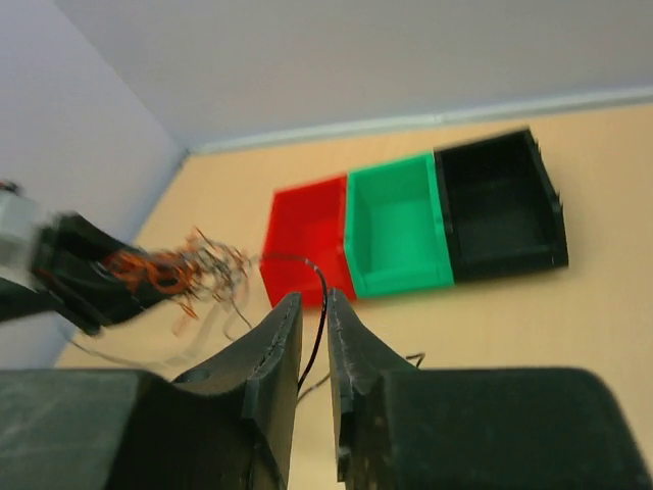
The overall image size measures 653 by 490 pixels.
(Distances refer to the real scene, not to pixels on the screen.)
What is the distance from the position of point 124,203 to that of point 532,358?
838mm

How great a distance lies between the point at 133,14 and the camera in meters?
0.70

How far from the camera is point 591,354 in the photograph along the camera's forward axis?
396 millimetres

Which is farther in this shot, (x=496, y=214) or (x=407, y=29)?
(x=407, y=29)

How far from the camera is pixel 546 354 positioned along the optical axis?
1.352 ft

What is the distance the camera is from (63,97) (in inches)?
30.27

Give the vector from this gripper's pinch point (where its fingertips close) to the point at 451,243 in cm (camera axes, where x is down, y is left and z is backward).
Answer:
(-2.4, -14.4, -30.8)

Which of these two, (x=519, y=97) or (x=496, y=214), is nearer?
(x=496, y=214)

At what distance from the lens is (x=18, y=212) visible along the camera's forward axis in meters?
0.29

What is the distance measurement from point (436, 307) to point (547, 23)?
41.1 centimetres

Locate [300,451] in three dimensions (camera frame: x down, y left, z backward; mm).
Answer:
(229, 32, -451)

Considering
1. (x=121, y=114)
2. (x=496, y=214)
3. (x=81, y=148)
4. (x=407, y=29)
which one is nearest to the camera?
(x=496, y=214)

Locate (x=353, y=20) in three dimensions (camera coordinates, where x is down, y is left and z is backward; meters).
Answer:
(-0.344, -0.038, -0.607)

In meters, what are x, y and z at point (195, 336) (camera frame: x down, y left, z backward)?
(0.135, 0.204, -0.616)

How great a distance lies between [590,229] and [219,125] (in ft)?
2.38

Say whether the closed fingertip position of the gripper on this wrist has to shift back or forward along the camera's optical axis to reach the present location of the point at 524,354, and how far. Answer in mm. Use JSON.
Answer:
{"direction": "forward", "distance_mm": 271}

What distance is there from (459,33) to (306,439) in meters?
0.58

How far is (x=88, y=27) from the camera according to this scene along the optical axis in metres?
0.75

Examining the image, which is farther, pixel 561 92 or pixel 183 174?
pixel 183 174

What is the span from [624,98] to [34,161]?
3.200 feet

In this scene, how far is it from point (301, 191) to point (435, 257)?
8.44 inches

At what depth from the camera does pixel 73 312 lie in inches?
13.62

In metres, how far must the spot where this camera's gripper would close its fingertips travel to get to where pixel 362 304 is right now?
0.39

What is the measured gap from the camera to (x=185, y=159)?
1.00 m

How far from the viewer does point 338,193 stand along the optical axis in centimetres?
59.4

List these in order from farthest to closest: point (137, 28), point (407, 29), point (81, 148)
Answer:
point (81, 148)
point (137, 28)
point (407, 29)

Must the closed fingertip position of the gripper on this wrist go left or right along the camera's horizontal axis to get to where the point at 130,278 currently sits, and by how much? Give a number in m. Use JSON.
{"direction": "left", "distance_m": 0.177}
